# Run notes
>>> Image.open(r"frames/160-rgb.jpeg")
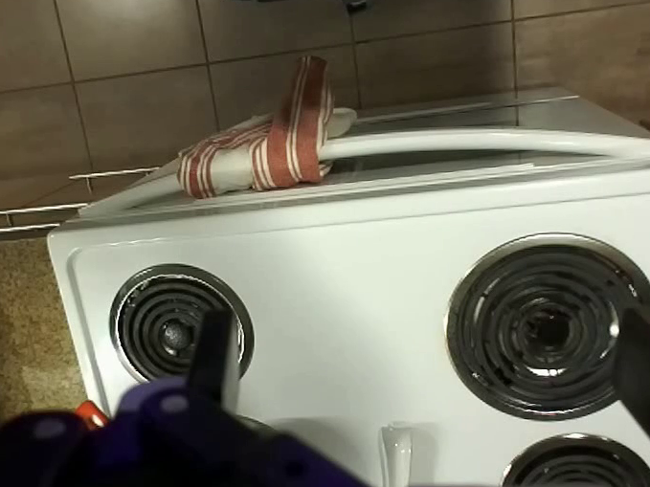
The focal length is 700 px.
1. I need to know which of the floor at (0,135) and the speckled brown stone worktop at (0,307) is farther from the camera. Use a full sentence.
Between the floor at (0,135) and the speckled brown stone worktop at (0,307), the object deeper in the scene is the floor.
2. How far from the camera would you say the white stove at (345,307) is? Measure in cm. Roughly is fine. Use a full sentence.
The white stove at (345,307) appears at a camera distance of 83 cm.
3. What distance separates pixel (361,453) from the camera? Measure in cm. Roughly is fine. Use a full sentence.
The estimated depth of pixel (361,453) from the camera is 88 cm.
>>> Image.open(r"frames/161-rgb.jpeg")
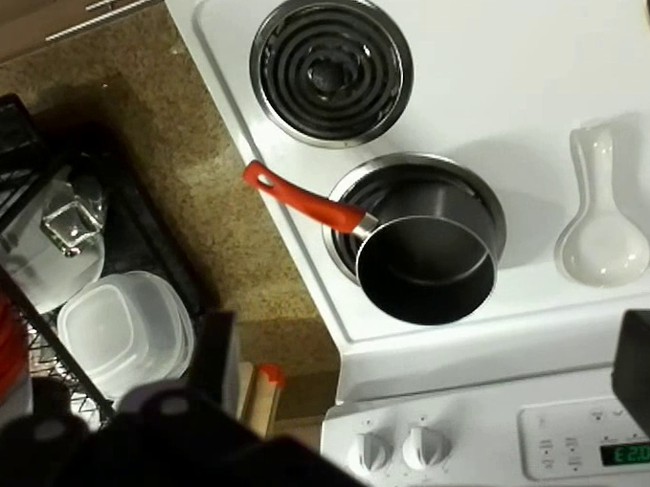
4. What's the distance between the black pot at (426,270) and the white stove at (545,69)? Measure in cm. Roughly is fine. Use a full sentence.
Measured in 3D, the distance from the black pot at (426,270) to the white stove at (545,69) is 28 cm.
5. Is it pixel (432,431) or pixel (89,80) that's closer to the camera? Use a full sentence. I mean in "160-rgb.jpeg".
In the depth comparison of pixel (432,431) and pixel (89,80), the closer one is pixel (432,431).
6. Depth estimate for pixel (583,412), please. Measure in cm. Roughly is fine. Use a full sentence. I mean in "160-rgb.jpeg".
Looking through the camera, pixel (583,412) is about 82 cm away.
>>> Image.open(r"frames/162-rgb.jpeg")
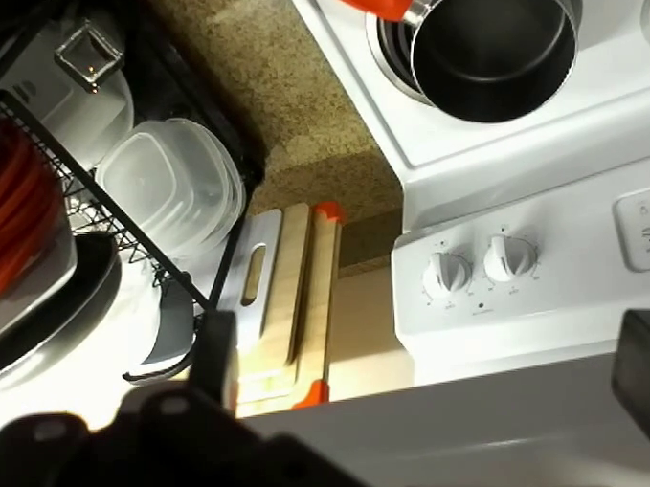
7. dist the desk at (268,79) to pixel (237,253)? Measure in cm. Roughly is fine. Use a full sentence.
Measured point to point, the desk at (268,79) and pixel (237,253) are 24 cm apart.
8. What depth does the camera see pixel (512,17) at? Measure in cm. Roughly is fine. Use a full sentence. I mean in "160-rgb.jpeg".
Measured from the camera, pixel (512,17) is 154 cm away.
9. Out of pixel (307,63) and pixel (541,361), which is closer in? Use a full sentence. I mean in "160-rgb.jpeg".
Of pixel (307,63) and pixel (541,361), the lower depth value goes to pixel (541,361).
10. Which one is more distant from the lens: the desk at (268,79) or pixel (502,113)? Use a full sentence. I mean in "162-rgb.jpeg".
Between the desk at (268,79) and pixel (502,113), the object deeper in the scene is the desk at (268,79).
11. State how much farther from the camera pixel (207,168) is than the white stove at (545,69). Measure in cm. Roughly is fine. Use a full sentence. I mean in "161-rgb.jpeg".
The depth of pixel (207,168) exceeds that of the white stove at (545,69) by 18 cm.
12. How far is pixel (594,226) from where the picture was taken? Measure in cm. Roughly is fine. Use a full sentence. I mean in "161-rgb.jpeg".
Along the camera's viewing axis, pixel (594,226) is 84 cm out.
